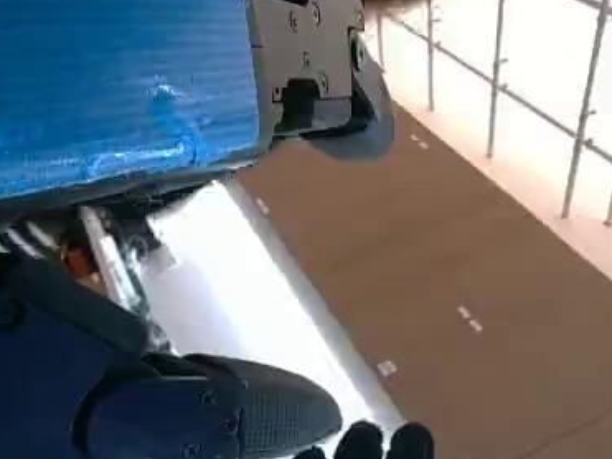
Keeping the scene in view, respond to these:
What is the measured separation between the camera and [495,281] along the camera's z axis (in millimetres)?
2409

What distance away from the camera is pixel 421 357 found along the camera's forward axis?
2.207 m

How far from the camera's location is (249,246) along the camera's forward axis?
9.164 ft

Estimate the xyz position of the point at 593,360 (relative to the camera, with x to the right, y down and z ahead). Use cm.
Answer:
(92.7, 42.6, 211.2)

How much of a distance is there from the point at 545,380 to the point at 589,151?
4.602ft

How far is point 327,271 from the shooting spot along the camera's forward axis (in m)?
2.555

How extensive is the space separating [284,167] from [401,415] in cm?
139.1

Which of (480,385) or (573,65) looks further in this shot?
(573,65)

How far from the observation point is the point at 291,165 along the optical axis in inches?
120.63

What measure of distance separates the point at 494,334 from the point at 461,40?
193.8cm

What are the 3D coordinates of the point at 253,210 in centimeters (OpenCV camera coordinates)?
(-23.9, -8.2, 291.0)

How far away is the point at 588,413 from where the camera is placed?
1978 mm

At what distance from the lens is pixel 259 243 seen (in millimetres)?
2817

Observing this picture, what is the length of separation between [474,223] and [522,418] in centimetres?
88.5

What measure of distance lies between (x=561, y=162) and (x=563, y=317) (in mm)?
1204

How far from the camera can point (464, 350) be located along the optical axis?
2.207 meters

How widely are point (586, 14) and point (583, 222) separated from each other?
89.2 centimetres

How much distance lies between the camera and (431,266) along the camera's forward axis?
2504 millimetres

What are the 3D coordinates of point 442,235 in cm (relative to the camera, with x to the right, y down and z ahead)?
(54.2, 2.6, 261.5)

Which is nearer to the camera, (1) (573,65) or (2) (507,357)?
(2) (507,357)
